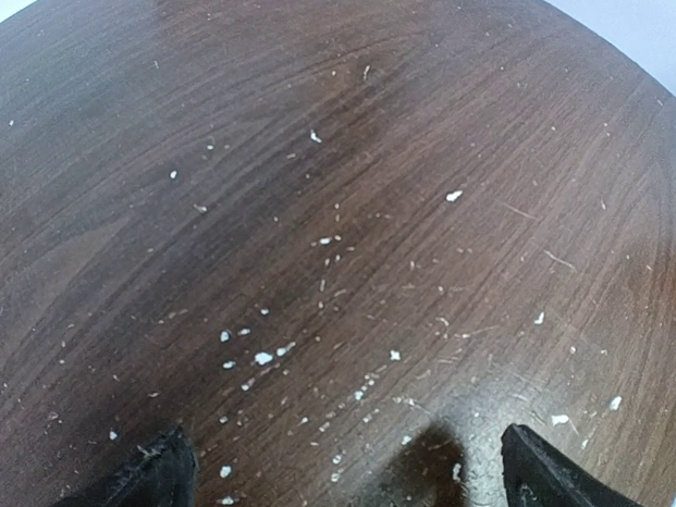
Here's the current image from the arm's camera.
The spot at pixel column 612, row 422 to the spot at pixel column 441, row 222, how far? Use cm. Somewhere around 11.5 centimetres.
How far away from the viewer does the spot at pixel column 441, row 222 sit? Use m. I'd estimate 0.148 metres.
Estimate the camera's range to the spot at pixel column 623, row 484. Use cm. The spot at pixel column 623, row 484 sits about 9.8 centimetres away.
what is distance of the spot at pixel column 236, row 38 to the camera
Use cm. Somewhere near 20.6 centimetres.
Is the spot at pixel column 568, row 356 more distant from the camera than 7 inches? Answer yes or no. No
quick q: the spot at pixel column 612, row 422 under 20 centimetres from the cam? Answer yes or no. Yes
